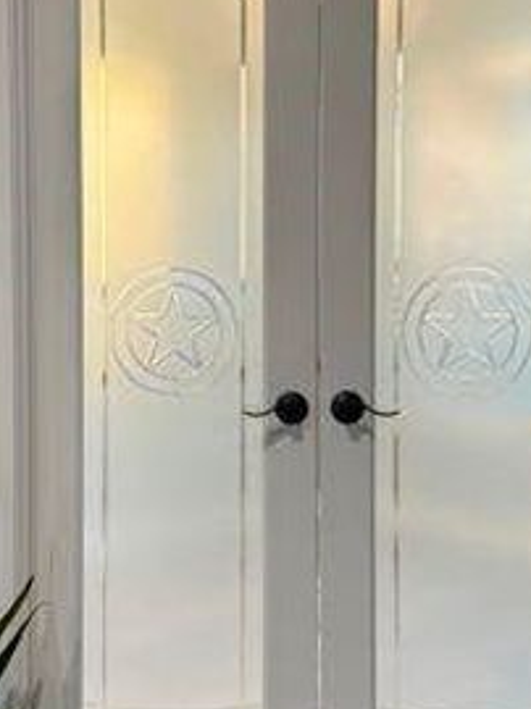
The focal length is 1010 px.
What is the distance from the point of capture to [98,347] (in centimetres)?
198

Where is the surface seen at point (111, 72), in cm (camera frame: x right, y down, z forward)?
(-30, -55, 196)

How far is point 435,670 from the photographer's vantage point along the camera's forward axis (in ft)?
6.58

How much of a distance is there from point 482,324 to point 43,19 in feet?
3.38

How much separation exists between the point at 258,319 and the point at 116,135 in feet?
1.50

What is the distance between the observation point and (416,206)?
1.96 m

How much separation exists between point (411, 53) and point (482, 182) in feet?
0.93

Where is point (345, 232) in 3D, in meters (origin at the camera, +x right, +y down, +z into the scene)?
(0.15, -0.24, 1.94)

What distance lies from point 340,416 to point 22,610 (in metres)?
0.72

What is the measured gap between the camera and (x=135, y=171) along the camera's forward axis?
1.97 metres

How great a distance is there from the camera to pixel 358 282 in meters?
1.94

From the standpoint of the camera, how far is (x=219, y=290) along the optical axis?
6.47ft

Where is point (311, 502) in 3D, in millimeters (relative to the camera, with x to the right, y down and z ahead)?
(89, 290, 1968)

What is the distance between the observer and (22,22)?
189 cm

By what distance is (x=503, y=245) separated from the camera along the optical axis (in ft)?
6.44

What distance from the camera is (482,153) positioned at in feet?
6.41

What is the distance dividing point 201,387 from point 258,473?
0.21 meters

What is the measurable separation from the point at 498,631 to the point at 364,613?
272 millimetres
